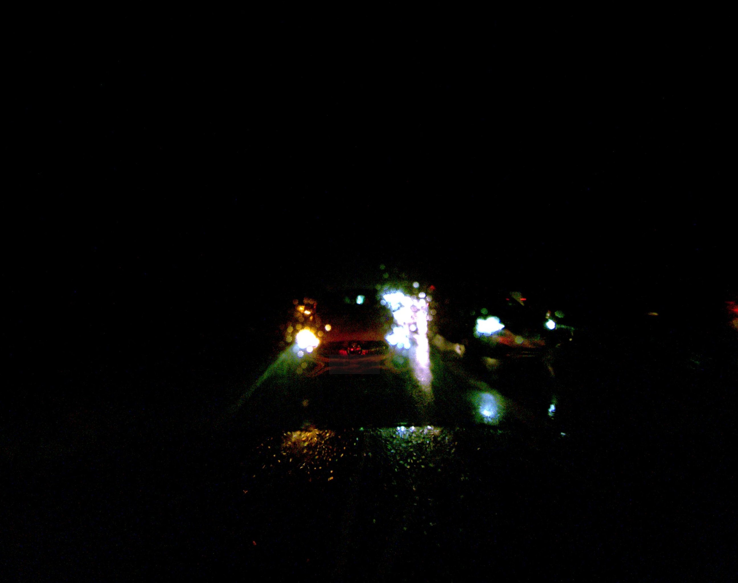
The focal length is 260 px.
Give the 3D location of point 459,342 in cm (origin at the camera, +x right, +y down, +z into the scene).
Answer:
(200, 108, 581)

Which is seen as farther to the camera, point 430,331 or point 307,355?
point 430,331

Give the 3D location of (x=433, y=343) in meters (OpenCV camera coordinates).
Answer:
(1.82, 1.40, 7.46)

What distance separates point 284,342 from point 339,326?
11.8ft

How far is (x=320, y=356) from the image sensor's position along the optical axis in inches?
145

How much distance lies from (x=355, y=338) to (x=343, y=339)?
19 cm

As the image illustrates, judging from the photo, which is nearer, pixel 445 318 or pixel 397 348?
pixel 397 348

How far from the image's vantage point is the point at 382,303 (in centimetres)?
553

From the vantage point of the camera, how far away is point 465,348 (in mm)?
5520

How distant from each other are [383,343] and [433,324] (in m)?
3.94

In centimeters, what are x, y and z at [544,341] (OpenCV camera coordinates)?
(322, 88, 481)

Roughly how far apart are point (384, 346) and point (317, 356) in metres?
1.00

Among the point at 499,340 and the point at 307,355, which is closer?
the point at 307,355

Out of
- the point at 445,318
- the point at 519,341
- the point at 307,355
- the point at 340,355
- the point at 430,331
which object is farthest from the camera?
the point at 430,331

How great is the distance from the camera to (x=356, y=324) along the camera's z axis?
184 inches

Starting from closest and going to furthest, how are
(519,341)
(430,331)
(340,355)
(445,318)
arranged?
1. (340,355)
2. (519,341)
3. (445,318)
4. (430,331)

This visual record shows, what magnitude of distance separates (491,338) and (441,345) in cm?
249

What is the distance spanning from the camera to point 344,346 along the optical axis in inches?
147

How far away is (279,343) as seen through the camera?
7530 millimetres

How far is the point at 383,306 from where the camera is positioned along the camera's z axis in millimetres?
5419

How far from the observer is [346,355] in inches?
147

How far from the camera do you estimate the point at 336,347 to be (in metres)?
3.77

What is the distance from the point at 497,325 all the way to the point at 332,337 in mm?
3179
